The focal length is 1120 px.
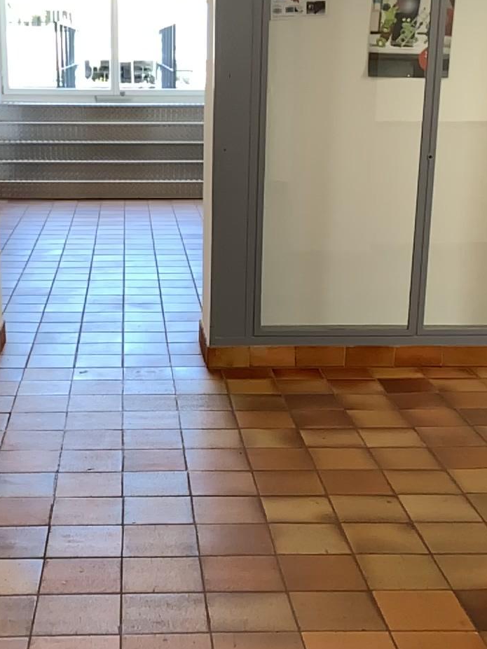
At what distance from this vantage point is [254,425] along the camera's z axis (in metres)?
4.81

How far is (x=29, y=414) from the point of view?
4881mm

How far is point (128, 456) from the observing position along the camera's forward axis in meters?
4.43

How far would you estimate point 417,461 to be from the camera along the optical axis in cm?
444

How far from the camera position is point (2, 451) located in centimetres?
444
